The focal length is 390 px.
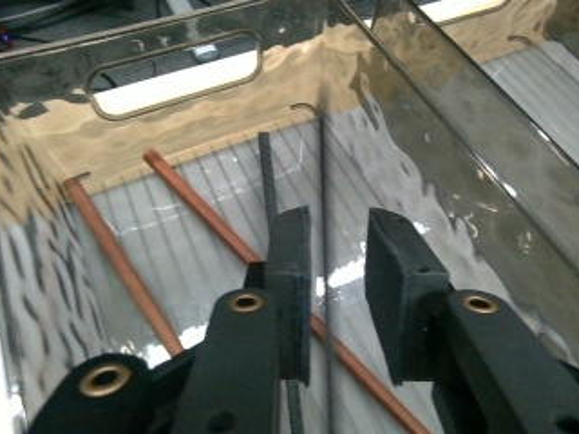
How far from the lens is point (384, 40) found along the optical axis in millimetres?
207

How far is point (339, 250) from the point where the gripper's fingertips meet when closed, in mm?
87

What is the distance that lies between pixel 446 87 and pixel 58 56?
16.6 cm

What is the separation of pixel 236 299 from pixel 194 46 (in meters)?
0.148

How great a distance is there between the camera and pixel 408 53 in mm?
194

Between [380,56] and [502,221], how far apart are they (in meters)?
0.085

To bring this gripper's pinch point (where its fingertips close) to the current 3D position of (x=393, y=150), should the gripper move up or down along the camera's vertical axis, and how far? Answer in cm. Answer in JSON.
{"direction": "up", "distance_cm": 3.9}

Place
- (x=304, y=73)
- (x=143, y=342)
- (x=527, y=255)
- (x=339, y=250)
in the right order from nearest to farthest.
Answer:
(x=527, y=255) < (x=143, y=342) < (x=339, y=250) < (x=304, y=73)

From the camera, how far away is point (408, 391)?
16.7cm

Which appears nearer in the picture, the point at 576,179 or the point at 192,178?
the point at 576,179

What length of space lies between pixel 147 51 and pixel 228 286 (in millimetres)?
112

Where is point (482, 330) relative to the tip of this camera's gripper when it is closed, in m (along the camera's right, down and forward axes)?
(0.018, 0.011, -0.050)

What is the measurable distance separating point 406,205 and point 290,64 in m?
0.098

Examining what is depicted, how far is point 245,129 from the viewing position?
23.4 centimetres

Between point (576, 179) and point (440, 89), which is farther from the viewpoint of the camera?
point (440, 89)

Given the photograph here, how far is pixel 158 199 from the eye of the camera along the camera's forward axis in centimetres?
21.0

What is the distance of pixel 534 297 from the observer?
0.136 metres

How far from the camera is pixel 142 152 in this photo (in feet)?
0.713

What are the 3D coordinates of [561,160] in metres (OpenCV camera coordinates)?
(0.099, -0.021, 0.138)

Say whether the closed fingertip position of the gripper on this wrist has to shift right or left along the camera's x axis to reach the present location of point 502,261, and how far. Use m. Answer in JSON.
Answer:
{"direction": "right", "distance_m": 0.066}

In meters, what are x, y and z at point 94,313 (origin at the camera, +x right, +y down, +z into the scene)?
(-0.086, 0.043, 0.177)

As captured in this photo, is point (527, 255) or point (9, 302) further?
point (527, 255)

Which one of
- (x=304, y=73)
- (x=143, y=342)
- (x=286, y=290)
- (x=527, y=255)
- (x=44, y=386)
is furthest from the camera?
(x=304, y=73)

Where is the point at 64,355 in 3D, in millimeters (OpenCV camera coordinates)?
(-74, 46, 131)

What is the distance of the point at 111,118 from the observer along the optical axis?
19.7 cm

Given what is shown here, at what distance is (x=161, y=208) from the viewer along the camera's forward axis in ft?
0.681

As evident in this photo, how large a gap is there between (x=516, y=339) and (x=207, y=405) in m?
0.048
